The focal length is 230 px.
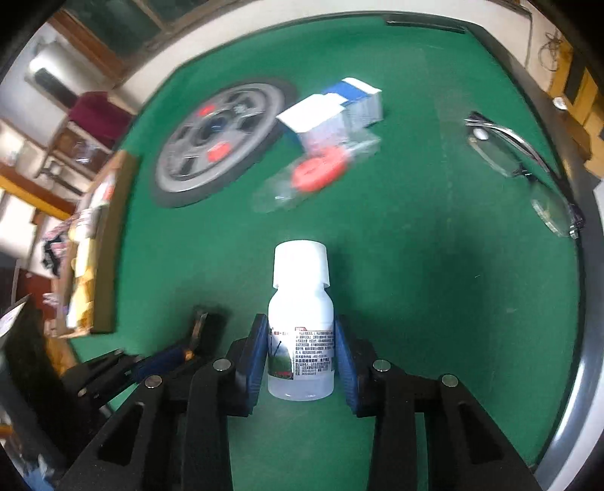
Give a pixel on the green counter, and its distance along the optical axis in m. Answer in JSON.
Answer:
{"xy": [434, 303], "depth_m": 0.124}

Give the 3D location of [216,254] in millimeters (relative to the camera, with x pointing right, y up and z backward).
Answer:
(-69, 6, -189)

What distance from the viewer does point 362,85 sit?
0.15 m

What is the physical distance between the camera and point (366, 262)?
14.6 centimetres

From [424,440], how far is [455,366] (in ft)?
0.17

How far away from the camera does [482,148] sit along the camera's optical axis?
0.438 feet

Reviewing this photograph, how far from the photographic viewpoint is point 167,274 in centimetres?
20.5

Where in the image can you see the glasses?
[529, 166]

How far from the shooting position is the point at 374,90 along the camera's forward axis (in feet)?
0.48

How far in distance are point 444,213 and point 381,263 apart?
59 mm

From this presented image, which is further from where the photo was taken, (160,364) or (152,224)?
(152,224)

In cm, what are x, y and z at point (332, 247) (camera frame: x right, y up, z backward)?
(2.3, 0.9, -15.6)

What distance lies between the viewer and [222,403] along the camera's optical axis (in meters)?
0.06

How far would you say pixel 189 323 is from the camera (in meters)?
0.18

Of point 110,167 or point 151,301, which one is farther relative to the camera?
point 110,167

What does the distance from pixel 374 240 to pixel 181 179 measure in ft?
0.74

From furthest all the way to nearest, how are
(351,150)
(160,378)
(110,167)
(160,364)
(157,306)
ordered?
(110,167)
(157,306)
(351,150)
(160,364)
(160,378)

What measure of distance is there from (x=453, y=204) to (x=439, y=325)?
8.3 cm

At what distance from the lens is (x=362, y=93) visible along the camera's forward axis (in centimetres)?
14.7
